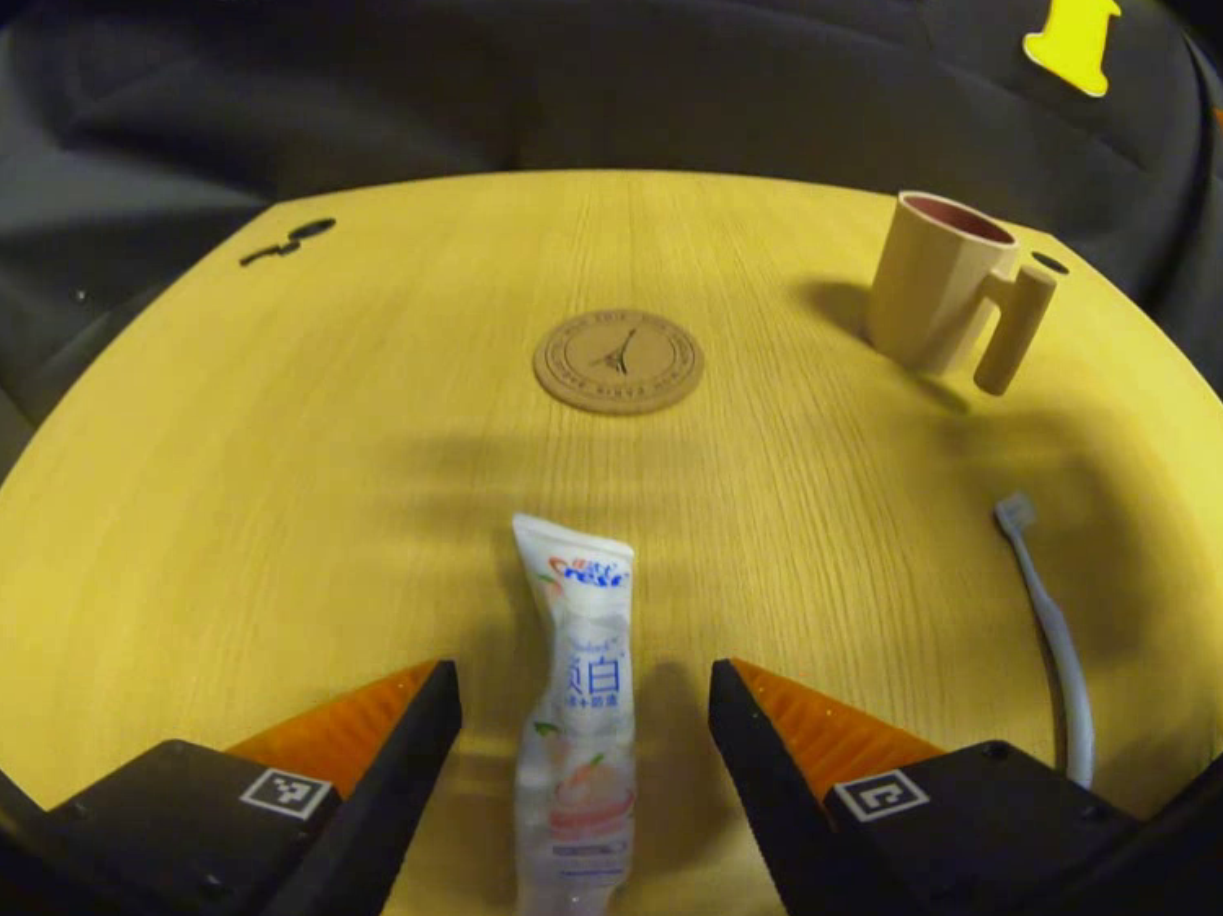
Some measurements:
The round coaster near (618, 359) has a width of 3.5 in.
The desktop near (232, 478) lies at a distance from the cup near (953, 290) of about 15.7 in.
